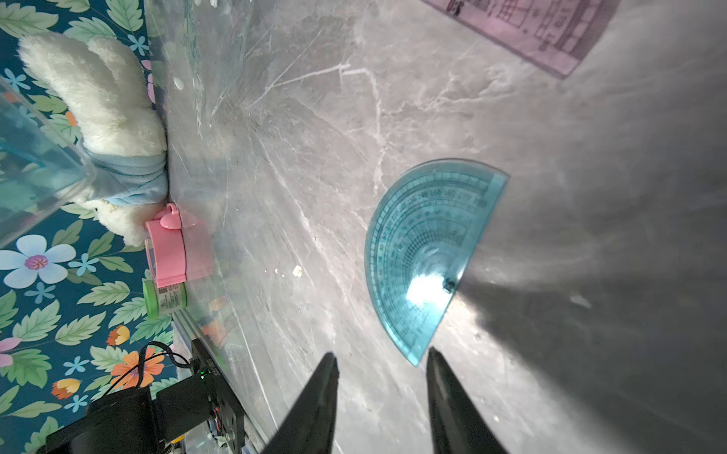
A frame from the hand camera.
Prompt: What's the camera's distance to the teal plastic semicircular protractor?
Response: Close to 4.7 in.

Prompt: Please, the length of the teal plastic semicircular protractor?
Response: Best guess, 3.6 in.

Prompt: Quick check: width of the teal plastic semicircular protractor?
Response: About 2.2 in across.

